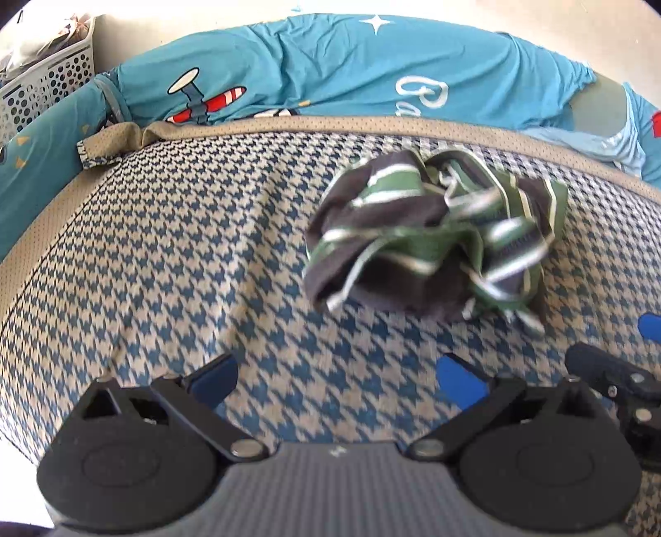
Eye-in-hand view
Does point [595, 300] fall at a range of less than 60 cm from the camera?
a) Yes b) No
a)
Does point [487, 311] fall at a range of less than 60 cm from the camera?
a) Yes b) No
a)
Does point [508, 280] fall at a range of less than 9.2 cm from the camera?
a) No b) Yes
a)
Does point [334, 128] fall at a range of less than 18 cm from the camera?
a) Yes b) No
b)
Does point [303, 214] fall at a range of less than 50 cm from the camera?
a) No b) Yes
b)
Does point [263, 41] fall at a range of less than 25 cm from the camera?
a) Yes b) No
b)
